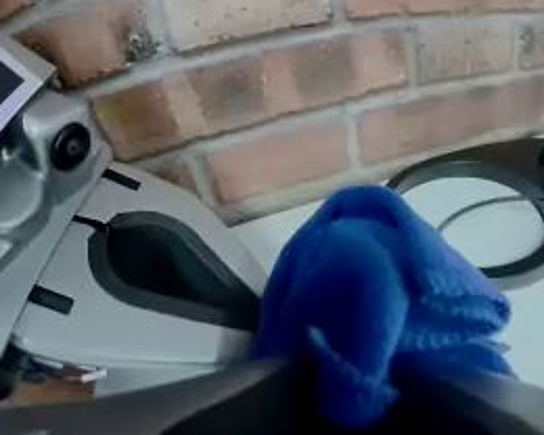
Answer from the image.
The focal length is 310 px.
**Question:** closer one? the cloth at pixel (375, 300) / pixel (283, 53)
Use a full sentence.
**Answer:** Between the cloth at pixel (375, 300) and pixel (283, 53), the one more in the foreground is the cloth at pixel (375, 300).

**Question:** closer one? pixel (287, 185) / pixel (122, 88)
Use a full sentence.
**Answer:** Between pixel (287, 185) and pixel (122, 88), the one more in the foreground is pixel (122, 88).

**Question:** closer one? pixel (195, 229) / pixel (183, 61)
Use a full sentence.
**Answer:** Between pixel (195, 229) and pixel (183, 61), the one more in the foreground is pixel (195, 229).

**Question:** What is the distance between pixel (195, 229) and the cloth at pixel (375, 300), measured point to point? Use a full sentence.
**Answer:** A straight line from pixel (195, 229) to the cloth at pixel (375, 300) would be 9 cm long.

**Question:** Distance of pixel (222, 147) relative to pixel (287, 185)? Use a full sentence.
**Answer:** Measured point to point, pixel (287, 185) and pixel (222, 147) are 6 cm apart.

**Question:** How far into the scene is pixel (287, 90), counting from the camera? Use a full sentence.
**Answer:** The z-distance from the camera to pixel (287, 90) is 22 cm.

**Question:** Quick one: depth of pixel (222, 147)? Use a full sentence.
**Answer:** The z-distance from the camera to pixel (222, 147) is 24 cm.

